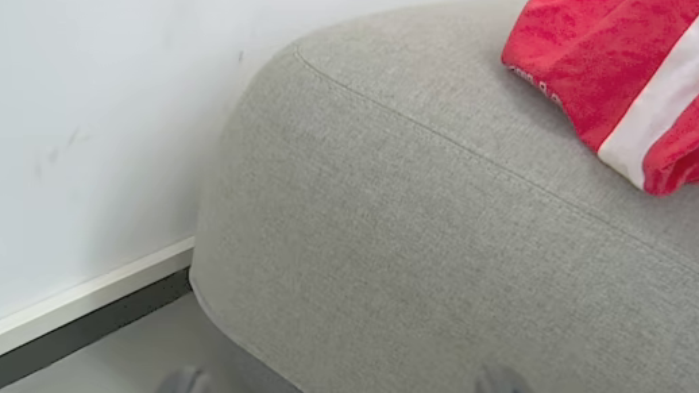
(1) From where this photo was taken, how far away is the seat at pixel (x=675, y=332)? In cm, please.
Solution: about 34.8 centimetres
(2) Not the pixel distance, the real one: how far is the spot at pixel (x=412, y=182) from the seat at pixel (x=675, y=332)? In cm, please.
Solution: about 17.2 centimetres
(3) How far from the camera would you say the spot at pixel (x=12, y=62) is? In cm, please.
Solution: about 44.3 centimetres
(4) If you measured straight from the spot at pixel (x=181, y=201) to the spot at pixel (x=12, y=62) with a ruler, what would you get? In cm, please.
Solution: about 23.2 centimetres
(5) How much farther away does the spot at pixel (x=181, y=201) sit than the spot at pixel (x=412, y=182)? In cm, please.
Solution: about 23.2 centimetres
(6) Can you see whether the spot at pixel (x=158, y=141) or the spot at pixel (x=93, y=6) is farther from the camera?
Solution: the spot at pixel (x=158, y=141)
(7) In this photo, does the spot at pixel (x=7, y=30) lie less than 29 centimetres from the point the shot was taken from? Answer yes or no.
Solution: no
